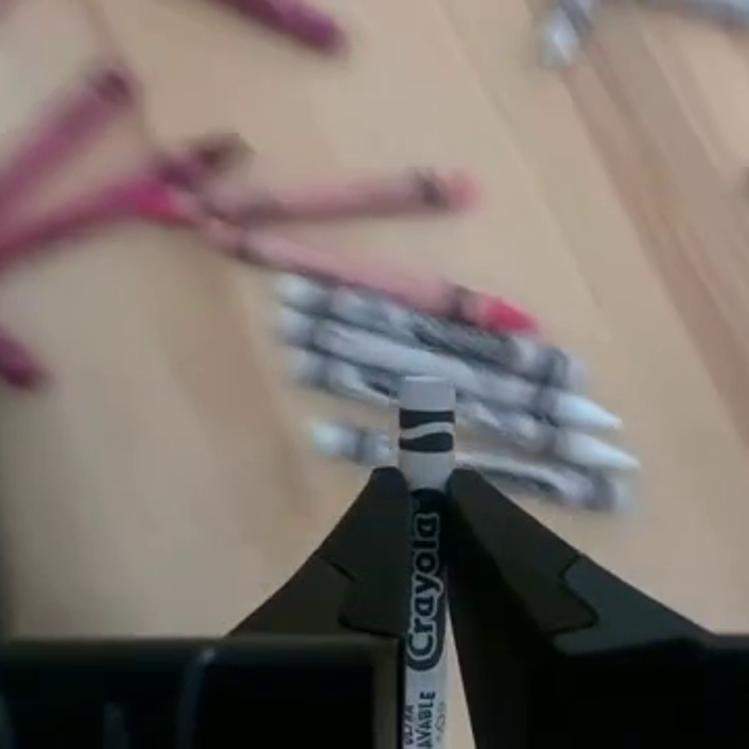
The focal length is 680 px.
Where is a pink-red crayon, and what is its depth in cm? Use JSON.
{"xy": [429, 294], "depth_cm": 17.8}
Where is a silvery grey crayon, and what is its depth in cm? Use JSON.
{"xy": [360, 308], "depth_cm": 17.7}
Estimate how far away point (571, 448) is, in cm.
17.0
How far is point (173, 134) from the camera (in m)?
0.193
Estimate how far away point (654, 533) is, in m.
0.172
